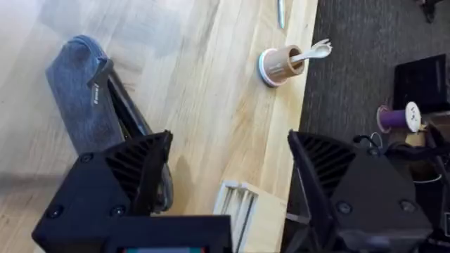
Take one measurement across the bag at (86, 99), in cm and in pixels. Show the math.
Physical size ≈ 8.3 cm
Endpoints: (60, 114), (120, 81)
Size in the image = √((120 − 60)² + (114 − 81)²) = 68 px
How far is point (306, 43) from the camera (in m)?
0.63
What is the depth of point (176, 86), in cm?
42.0
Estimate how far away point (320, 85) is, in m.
1.92
